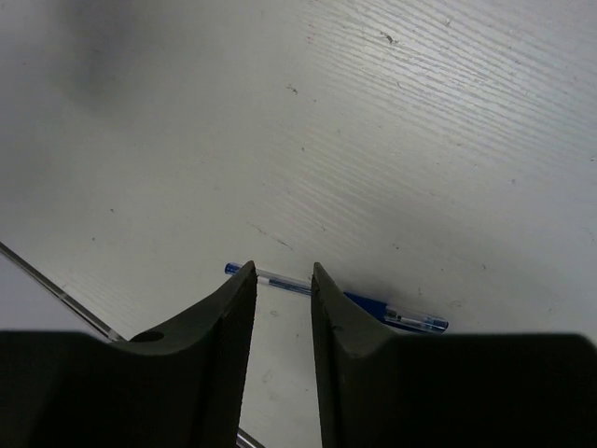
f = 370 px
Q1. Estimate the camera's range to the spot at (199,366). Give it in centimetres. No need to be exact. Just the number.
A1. 6

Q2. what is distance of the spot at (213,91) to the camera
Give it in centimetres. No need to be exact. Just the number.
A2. 24

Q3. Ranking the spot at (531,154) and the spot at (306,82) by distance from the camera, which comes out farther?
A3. spot at (306,82)

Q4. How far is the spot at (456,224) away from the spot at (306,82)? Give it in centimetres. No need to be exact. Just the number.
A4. 12

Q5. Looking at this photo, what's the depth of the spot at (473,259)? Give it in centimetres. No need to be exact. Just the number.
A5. 21

